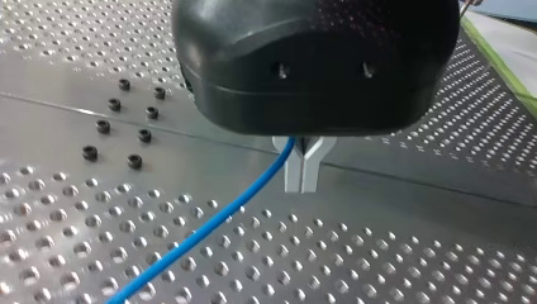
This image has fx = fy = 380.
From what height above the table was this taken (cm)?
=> approximately 20.8 cm
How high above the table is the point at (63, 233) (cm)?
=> approximately 0.0 cm
